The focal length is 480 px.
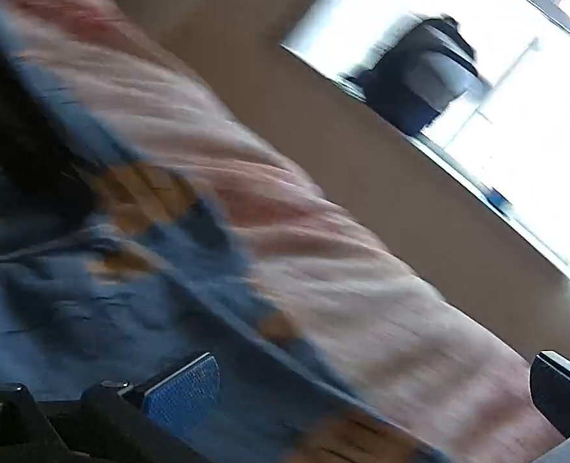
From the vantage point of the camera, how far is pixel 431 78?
158.8 centimetres

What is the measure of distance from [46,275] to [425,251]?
58.40 inches

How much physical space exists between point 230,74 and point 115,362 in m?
1.713

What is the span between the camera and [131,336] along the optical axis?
0.176m

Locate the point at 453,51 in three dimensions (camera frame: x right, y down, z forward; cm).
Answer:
(58.5, -65.9, 157.3)

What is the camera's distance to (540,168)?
1.945 m

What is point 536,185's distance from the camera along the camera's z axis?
1957mm

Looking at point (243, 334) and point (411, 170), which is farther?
point (411, 170)

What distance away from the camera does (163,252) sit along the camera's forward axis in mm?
230

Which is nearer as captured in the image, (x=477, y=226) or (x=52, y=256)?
(x=52, y=256)

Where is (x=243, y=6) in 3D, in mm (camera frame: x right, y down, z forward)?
(-188, -857, 1707)

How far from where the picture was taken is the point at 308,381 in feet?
0.663

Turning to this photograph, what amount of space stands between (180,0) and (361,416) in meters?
1.851

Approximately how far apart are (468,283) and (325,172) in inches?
24.25

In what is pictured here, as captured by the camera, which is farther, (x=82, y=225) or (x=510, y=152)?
(x=510, y=152)

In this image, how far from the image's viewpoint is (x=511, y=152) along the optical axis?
78.42 inches

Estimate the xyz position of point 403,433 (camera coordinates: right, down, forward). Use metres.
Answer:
(0.051, 0.092, 0.200)

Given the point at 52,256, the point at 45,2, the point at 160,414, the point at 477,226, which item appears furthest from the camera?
the point at 477,226

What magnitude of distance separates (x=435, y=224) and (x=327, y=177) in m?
0.403

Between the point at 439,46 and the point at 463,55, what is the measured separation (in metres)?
0.095

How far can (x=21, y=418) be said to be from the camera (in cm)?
7.8

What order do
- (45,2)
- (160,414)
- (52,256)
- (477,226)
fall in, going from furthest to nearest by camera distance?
(477,226)
(45,2)
(52,256)
(160,414)

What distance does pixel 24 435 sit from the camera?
0.077 m
